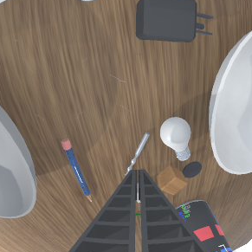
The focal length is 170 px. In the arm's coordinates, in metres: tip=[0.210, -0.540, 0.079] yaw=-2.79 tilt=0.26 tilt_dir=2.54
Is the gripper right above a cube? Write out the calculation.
Cube: at (171, 180)
Where the gripper would land: (130, 143)
Offset right in the picture ≈ 0.039 m
Offset up in the picture ≈ -0.037 m
Picture right, in the arm's axes = (cos(yaw), sin(yaw)) = (cos(-2.79), sin(-2.79)) = (-0.939, -0.344)
Picture up, in the arm's axes = (-sin(yaw), cos(yaw)) = (0.344, -0.939)
Move = offset right × picture right + offset up × picture up = 0.039 × (-0.939, -0.344) + (-0.037) × (0.344, -0.939) = (-0.049, 0.021) m
New position = tip + move = (0.210, -0.540) + (-0.049, 0.021) = (0.161, -0.519) m
Distance to move = √((-0.049)² + 0.021²) = 0.053 m
Lined up (within 0.02 m)? 0.053 ≥ 0.02, so no
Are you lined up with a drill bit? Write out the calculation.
Drill bit: at (138, 151)
Where the gripper would land: (130, 143)
Offset right in the picture ≈ 0.007 m
Offset up in the picture ≈ -0.007 m
Picture right, in the arm's axes = (cos(yaw), sin(yaw)) = (cos(-2.79), sin(-2.79)) = (-0.939, -0.344)
Picture up, in the arm's axes = (-sin(yaw), cos(yaw)) = (0.344, -0.939)
Move = offset right × picture right + offset up × picture up = 0.007 × (-0.939, -0.344) + (-0.007) × (0.344, -0.939) = (-0.009, 0.004) m
New position = tip + move = (0.210, -0.540) + (-0.009, 0.004) = (0.201, -0.536) m
Distance to move = √((-0.009)² + 0.004²) = 0.010 m
Lined up (within 0.02 m)? 0.010 < 0.02, so yes
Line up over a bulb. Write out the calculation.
Bulb: at (177, 136)
Where the gripper would land: (130, 143)
Offset right in the picture ≈ 0.035 m
Offset up in the picture ≈ 0.020 m
Picture right, in the arm's axes = (cos(yaw), sin(yaw)) = (cos(-2.79), sin(-2.79)) = (-0.939, -0.344)
Picture up, in the arm's axes = (-sin(yaw), cos(yaw)) = (0.344, -0.939)
Move = offset right × picture right + offset up × picture up = 0.035 × (-0.939, -0.344) + 0.020 × (0.344, -0.939) = (-0.026, -0.031) m
New position = tip + move = (0.210, -0.540) + (-0.026, -0.031) = (0.184, -0.571) m
Distance to move = √((-0.026)² + (-0.031)²) = 0.040 m
Already lined up (within 0.02 m)? 0.040 ≥ 0.02, so no
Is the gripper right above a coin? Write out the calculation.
Coin: at (191, 170)
Where the gripper would land: (130, 143)
Offset right in the picture ≈ 0.072 m
Offset up in the picture ≈ -0.047 m
Picture right, in the arm's axes = (cos(yaw), sin(yaw)) = (cos(-2.79), sin(-2.79)) = (-0.939, -0.344)
Picture up, in the arm's axes = (-sin(yaw), cos(yaw)) = (0.344, -0.939)
Move = offset right × picture right + offset up × picture up = 0.072 × (-0.939, -0.344) + (-0.047) × (0.344, -0.939) = (-0.084, 0.019) m
New position = tip + move = (0.210, -0.540) + (-0.084, 0.019) = (0.126, -0.521) m
Distance to move = √((-0.084)² + 0.019²) = 0.086 m
Lined up (within 0.02 m)? 0.086 ≥ 0.02, so no
